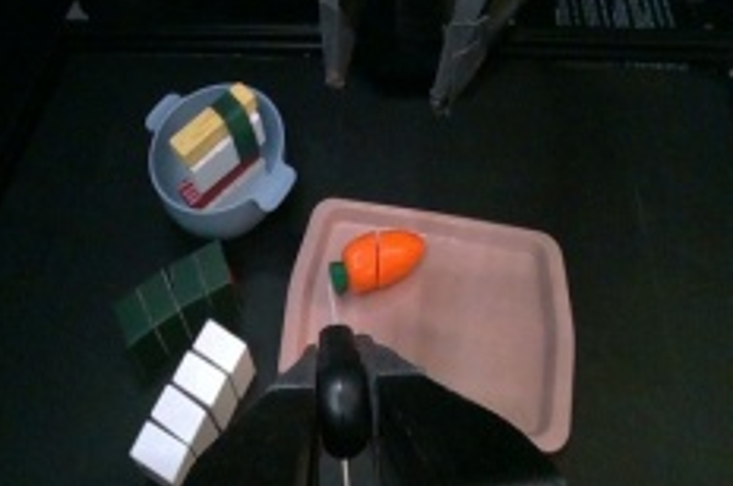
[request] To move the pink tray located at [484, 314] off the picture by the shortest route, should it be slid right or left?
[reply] right
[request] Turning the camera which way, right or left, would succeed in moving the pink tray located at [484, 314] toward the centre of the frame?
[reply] right
